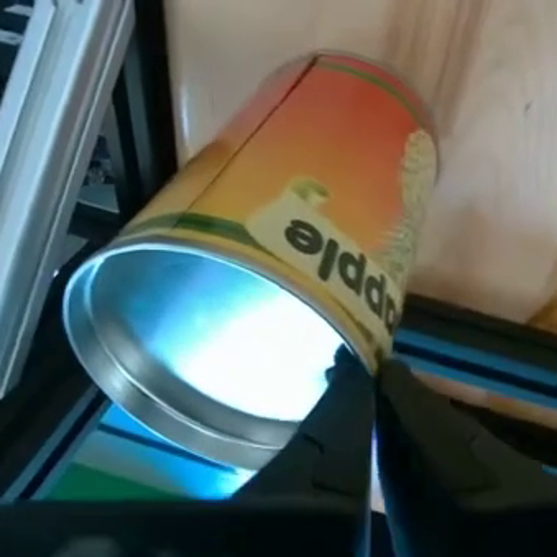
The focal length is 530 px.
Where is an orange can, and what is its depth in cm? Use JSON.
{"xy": [278, 262], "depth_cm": 9.3}
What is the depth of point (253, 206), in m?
0.100
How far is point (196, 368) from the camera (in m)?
0.134
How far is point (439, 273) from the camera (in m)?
0.191
